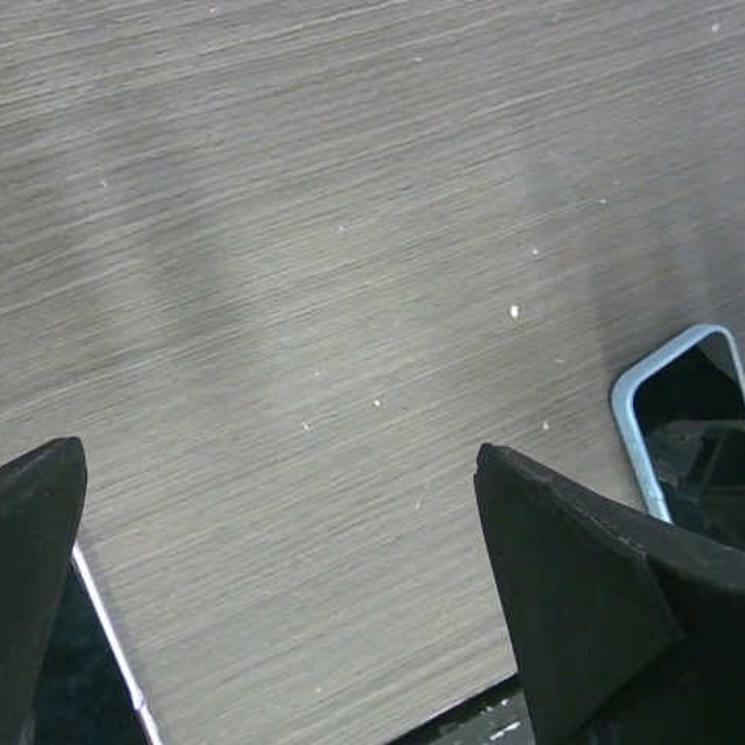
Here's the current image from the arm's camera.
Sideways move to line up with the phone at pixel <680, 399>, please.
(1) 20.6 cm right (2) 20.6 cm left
1
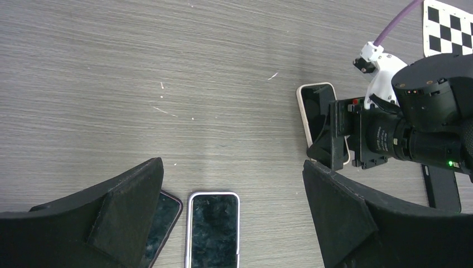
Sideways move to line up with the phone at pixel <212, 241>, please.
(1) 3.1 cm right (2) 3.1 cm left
2
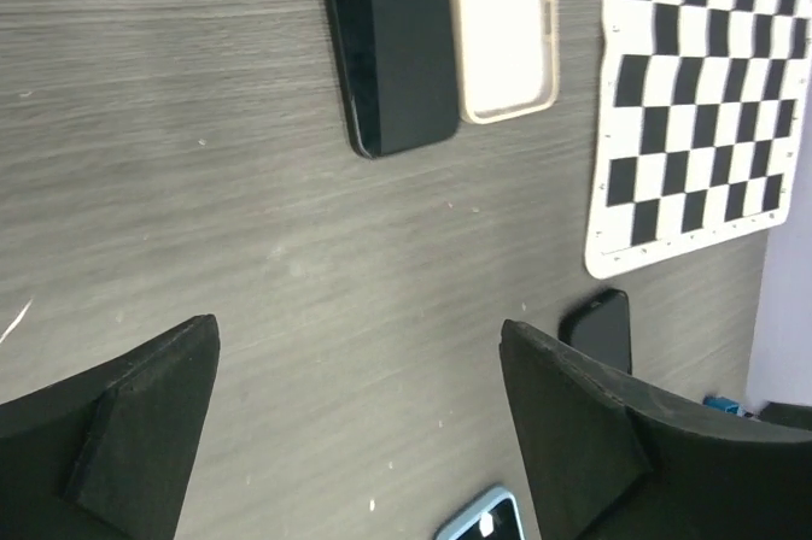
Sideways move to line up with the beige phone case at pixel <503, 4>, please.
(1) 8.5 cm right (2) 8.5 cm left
1
